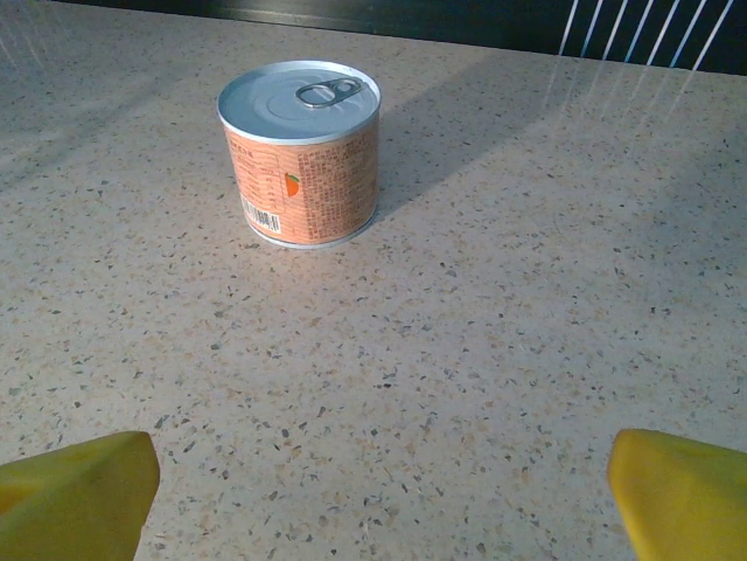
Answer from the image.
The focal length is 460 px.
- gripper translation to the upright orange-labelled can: left by 3cm, then up by 4cm, then forward by 13cm
